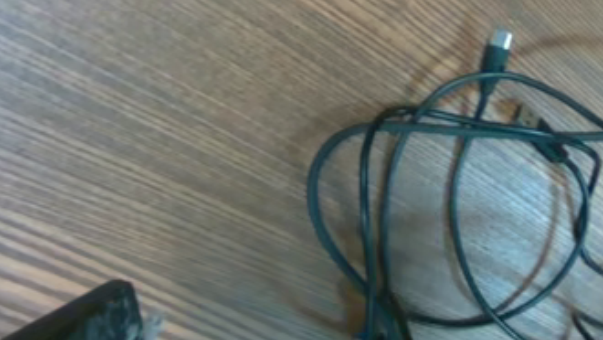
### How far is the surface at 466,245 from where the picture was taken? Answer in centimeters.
28.4 cm

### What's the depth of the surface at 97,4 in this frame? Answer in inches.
8.3 in

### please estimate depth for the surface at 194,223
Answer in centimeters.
24.6 cm

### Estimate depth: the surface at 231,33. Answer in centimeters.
22.4 cm

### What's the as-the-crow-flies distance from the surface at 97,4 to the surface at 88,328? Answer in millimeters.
150 mm

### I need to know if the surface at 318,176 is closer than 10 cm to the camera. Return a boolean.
false

